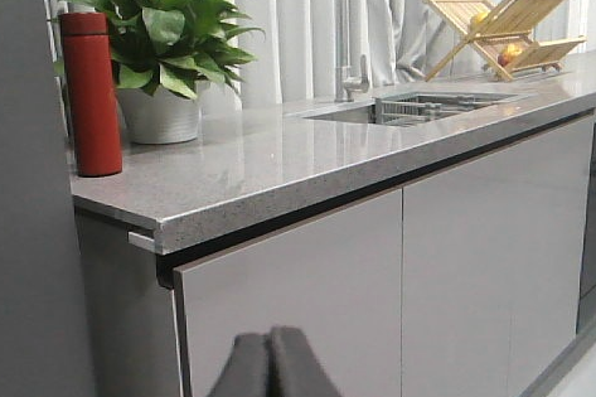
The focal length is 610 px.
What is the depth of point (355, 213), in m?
0.891
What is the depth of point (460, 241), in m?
1.149
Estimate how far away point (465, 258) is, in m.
1.174
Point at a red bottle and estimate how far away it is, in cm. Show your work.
Position in the image: (92, 95)
Endpoints: (81, 12), (101, 176)
Span in the image = √((101 - 81)² + (176 - 12)²) = 165 px
True span ≈ 22.1 cm
Depth = focal length · true span / span in the image = 610 · 22.1 / 165 = 81.7 cm
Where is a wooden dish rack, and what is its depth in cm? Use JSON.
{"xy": [498, 30], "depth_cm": 207.4}
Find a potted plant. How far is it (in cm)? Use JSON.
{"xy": [159, 52], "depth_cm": 98.8}
